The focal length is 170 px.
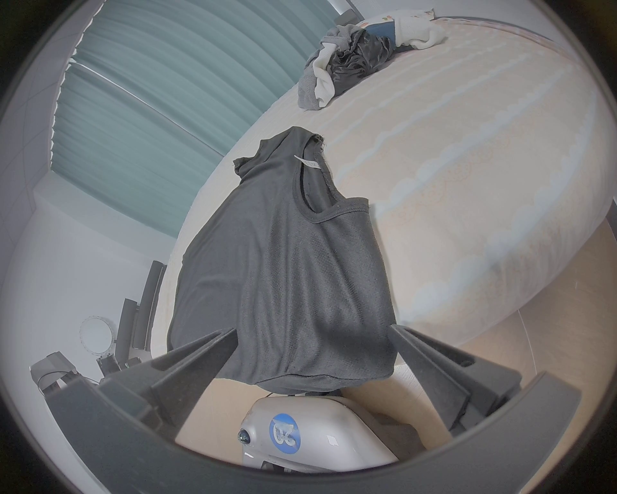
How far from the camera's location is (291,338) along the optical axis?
0.134 meters

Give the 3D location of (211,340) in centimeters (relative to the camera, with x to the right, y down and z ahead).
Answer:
(-5.0, 4.7, 7.1)

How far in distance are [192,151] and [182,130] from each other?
0.247 meters

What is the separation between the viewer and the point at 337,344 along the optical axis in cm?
11.0

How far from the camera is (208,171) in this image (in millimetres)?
1590

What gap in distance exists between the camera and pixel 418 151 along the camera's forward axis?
122 mm

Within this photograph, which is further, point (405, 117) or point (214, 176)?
point (214, 176)

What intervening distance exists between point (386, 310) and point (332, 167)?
0.172 meters

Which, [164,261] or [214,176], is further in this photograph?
[164,261]

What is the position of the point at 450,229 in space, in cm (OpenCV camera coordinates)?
(9.2, -1.2, 8.8)

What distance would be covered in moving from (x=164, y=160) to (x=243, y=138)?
123.1 cm

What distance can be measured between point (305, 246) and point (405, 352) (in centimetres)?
11.9

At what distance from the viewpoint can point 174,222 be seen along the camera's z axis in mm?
2029

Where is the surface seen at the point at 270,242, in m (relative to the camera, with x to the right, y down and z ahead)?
(-0.047, -0.007, 0.204)

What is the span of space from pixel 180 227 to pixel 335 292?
9.286ft

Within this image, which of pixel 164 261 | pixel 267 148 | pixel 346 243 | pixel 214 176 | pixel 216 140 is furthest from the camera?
pixel 164 261

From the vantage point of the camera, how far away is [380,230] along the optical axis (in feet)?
0.401

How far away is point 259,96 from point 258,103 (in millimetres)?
71

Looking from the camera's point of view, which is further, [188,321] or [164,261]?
[164,261]

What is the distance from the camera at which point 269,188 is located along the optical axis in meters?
0.276

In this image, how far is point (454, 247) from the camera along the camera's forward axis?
0.275ft

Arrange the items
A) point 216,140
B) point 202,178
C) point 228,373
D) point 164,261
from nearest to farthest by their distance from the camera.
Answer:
point 228,373 < point 216,140 < point 202,178 < point 164,261

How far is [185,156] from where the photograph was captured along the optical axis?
1.377m
